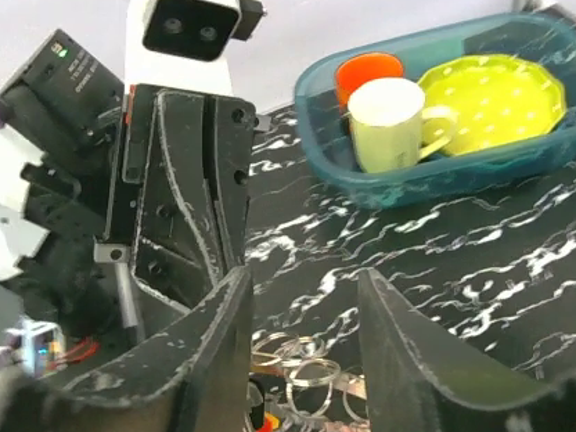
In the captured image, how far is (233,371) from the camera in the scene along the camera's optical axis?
0.103 meters

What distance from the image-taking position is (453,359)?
8.2cm

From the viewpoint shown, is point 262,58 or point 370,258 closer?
point 370,258

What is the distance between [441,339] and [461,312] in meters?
0.485

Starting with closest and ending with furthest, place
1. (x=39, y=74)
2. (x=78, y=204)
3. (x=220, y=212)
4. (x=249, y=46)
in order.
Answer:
1. (x=220, y=212)
2. (x=39, y=74)
3. (x=78, y=204)
4. (x=249, y=46)

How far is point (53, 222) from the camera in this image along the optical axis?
1.316 feet

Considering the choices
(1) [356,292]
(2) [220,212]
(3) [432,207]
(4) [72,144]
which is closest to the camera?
(2) [220,212]

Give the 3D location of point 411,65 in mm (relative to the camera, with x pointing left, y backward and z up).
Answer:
(-169, -729, 205)

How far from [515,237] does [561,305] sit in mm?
91

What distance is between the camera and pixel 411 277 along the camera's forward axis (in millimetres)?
584

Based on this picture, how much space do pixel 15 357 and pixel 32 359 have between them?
0.022 meters

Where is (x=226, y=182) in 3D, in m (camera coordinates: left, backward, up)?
(0.030, -0.265, 0.017)

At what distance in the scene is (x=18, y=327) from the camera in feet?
2.135

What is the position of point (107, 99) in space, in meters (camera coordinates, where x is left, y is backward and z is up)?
(0.108, -0.329, 0.070)

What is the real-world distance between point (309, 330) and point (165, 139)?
1.174ft

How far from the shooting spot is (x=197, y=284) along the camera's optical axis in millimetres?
259

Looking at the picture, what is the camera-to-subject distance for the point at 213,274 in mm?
238

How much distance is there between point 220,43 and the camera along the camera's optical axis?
0.920ft

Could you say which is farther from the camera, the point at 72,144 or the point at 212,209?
the point at 72,144

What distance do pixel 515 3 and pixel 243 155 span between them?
796mm

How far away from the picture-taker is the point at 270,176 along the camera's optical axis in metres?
0.725

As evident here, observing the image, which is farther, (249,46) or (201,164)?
(249,46)

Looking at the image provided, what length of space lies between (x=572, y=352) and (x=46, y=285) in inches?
19.52
